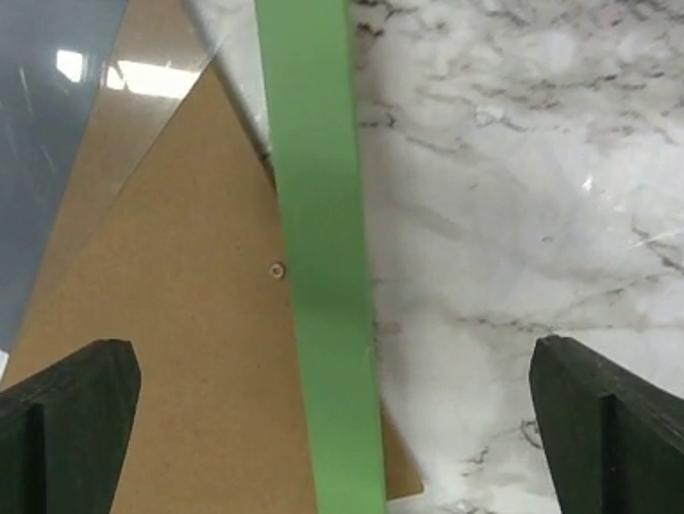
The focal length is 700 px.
What's the distance to the surface at <9, 88> from the camera position, in inches? Reply in plain English.
Answer: The depth at the surface at <9, 88> is 8 inches.
At what distance from the camera does the surface at <54, 295> appear, in inches? Reply in plain English.
Answer: The distance from the camera to the surface at <54, 295> is 9 inches.
Let me check the distance from the surface at <206, 27> to the surface at <45, 247>. [inches] Reply in plain English.
Answer: The estimated distance from the surface at <45, 247> to the surface at <206, 27> is 3 inches.
At what distance from the camera does the surface at <206, 27> appear, in inches? Reply in plain English.
Answer: Along the camera's viewing axis, the surface at <206, 27> is 7 inches out.
Is the gap between the camera and the surface at <558, 95> smaller than 9 inches?
Answer: yep
distance from the surface at <558, 95> to the surface at <9, 88>, in inches? Reply in plain English.
Answer: Taking depth into account, the surface at <558, 95> and the surface at <9, 88> are 6 inches apart.
